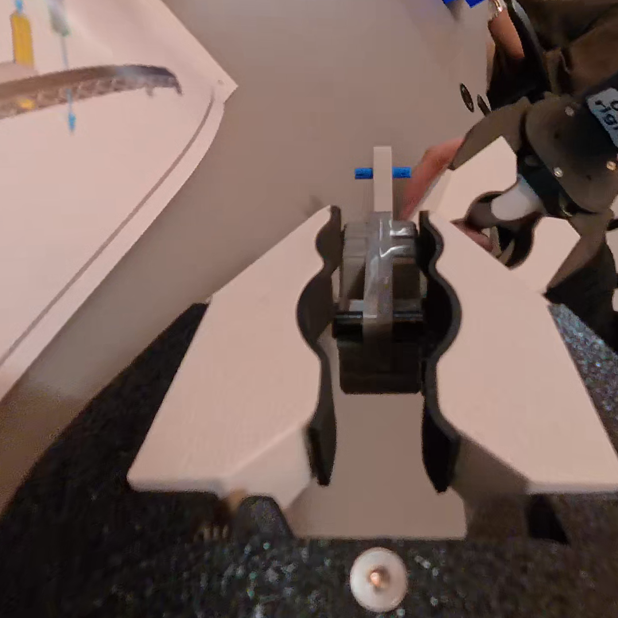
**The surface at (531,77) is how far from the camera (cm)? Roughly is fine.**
About 93 centimeters.

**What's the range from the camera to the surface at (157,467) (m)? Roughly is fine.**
The surface at (157,467) sits about 0.07 meters away.

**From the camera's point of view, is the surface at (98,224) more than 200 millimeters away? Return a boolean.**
False

